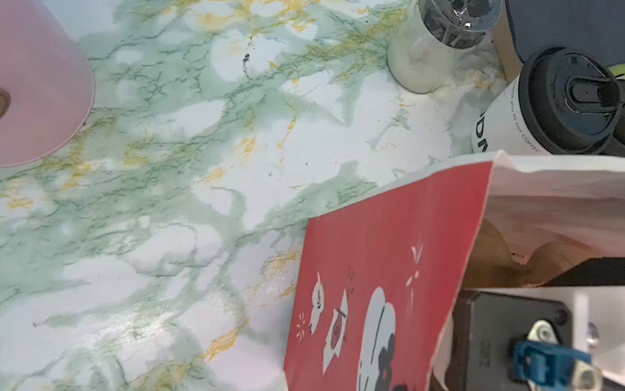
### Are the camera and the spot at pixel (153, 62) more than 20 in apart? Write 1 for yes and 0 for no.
0

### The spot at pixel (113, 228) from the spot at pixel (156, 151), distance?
About 2.3 in.

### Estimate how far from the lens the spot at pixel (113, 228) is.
About 13.3 in.

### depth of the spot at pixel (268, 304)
About 13.4 in.

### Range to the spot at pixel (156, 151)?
About 13.8 in.

